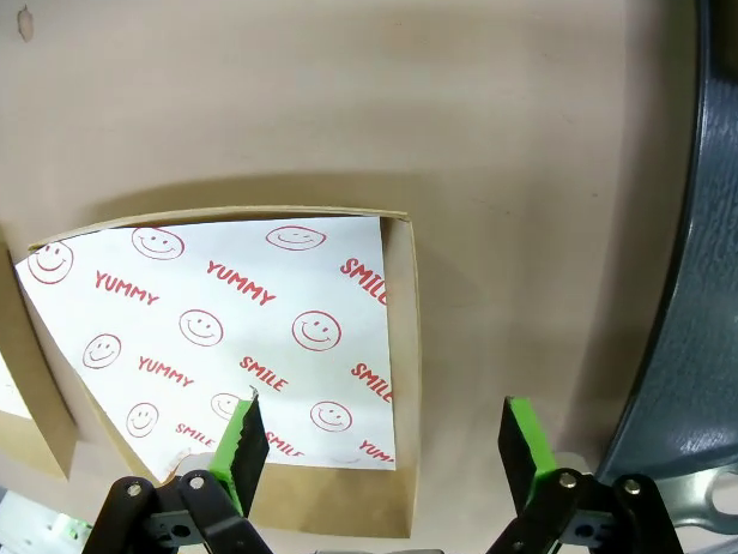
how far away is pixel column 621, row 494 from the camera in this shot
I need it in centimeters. around 7.9 cm
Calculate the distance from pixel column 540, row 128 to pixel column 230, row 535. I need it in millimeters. around 133 mm
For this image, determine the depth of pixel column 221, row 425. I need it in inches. around 7.4 in
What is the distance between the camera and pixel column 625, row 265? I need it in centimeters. around 13.5 cm
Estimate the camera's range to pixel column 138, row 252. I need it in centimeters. around 12.6 cm
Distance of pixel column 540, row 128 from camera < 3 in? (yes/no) no
